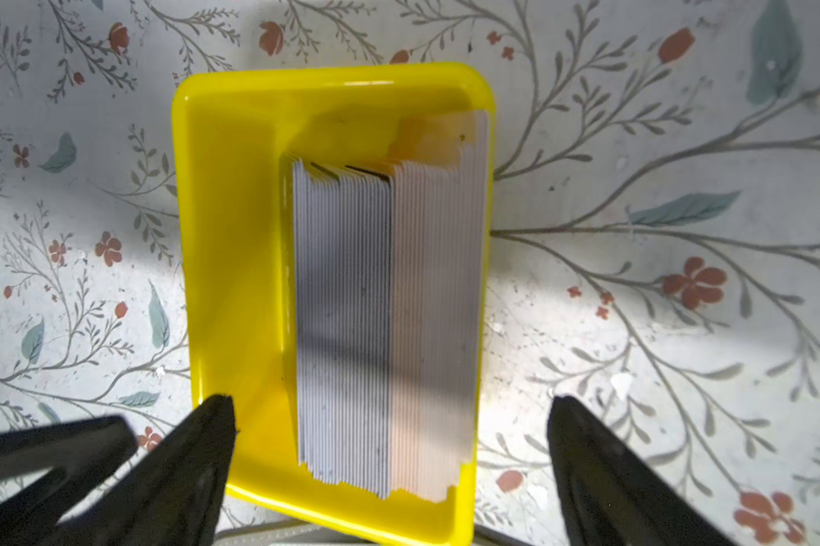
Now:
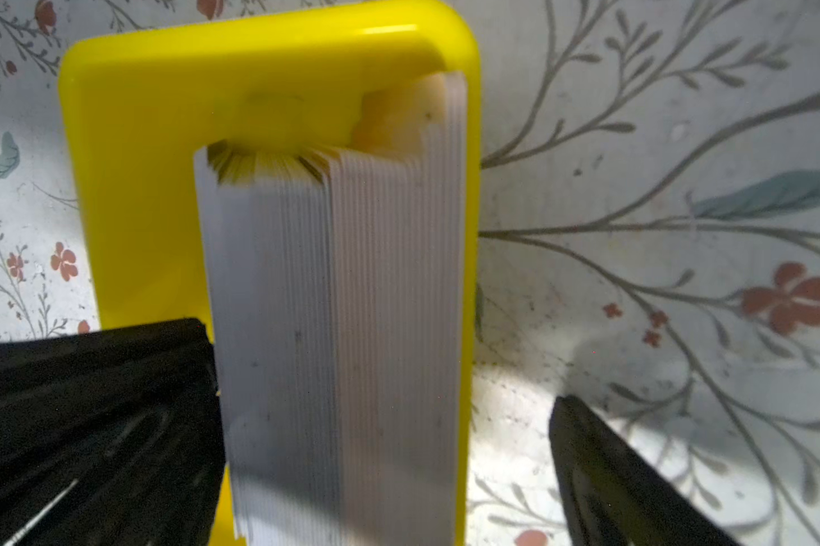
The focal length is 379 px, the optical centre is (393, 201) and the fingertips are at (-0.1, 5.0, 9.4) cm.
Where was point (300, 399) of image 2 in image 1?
[361, 339]
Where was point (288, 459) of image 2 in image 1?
[343, 387]
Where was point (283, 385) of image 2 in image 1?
[345, 330]
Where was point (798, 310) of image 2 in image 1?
[700, 291]
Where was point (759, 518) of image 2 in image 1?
[676, 448]
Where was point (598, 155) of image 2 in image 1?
[566, 177]
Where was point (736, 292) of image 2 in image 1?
[659, 278]
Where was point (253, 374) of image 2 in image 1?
[327, 322]
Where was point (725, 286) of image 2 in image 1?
[652, 273]
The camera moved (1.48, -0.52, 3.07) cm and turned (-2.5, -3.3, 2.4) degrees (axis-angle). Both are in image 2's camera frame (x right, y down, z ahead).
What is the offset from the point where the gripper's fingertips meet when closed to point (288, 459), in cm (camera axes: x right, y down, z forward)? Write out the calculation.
In image 1: (343, 387)
Lens distortion: small
Without the rotation = (343, 387) rotated by (2.5, 3.3, -2.4) degrees = (373, 367)
Shift in y = 367 - 459 = -92 px
Pixels from centre = 367 - 201 = 166 px
Depth = (focal length · move down - pixels from centre · move ahead) / shift = (379 · (-0.52) - 166 · 3.07) / (-92) = (-197.08 - 509.62) / (-92) = -706.7 / (-92) = 7.7 cm
Right of the camera ≈ -2.1 cm
Down from the camera ≈ 4.9 cm
From the fingertips = (right, down, depth) - fingertips = (-2.1, 4.9, 7.7) - (-0.1, 5.0, 9.4) = (-2.0, -0.1, -1.7) cm
Is that point where the fingertips would close? maybe
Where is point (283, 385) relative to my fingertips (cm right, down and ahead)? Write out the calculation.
In image 1: (345, 330)
Lens distortion: small
Without the rotation = (345, 330) rotated by (2.5, 3.3, -2.4) degrees = (373, 313)
Shift in x = 373 - 283 = 90 px
Pixels from centre = 373 - 393 = -20 px
Depth = (focal length · move right - pixels from centre · move ahead) / shift = (379 · 1.48 - (-20) · 3.07) / 90 = (560.92 - (-61.4)) / 90 = 622.32 / 90 = 6.9 cm
Right of the camera ≈ -2.0 cm
Down from the camera ≈ 3.2 cm
From the fingertips = (right, down, depth) - fingertips = (-2.0, 3.2, 6.9) - (-0.1, 5.0, 9.4) = (-1.9, -1.8, -2.5) cm
Is that point where the fingertips would close? no
